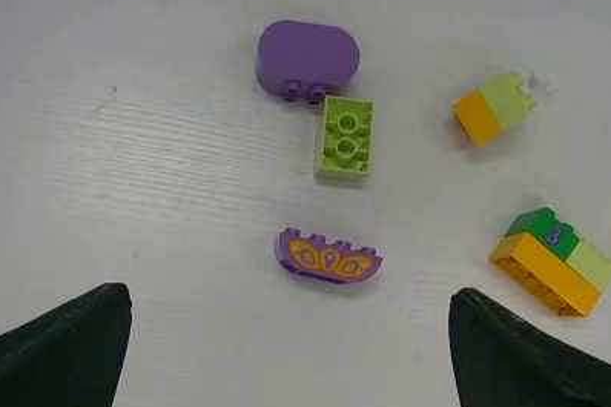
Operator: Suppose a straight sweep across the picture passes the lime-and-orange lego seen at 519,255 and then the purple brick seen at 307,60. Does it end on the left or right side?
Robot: Left.
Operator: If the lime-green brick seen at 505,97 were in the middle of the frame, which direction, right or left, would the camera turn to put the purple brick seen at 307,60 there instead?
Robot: Left.
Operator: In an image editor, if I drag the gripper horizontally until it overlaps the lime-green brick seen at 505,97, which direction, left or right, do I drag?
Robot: Right.
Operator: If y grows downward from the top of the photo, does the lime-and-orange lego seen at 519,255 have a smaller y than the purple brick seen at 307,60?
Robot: No.
